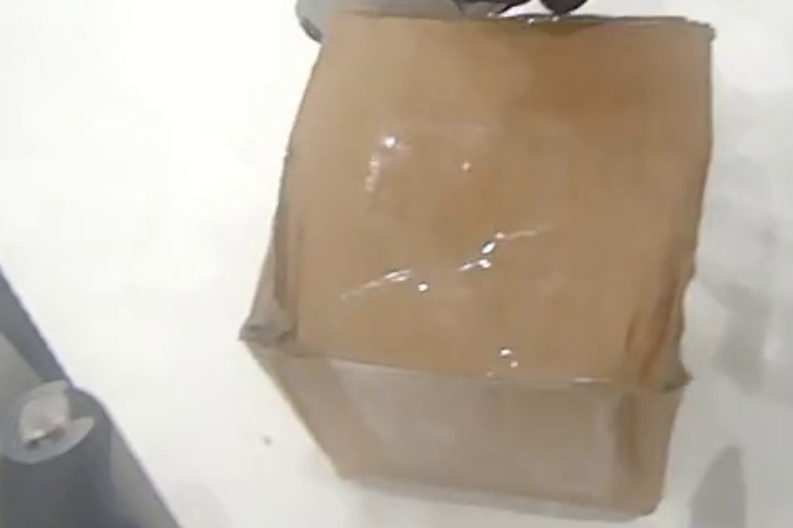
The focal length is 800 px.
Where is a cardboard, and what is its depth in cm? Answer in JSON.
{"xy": [476, 271], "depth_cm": 11.2}
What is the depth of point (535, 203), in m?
0.12
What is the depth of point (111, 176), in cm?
25.4
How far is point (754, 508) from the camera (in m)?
0.18
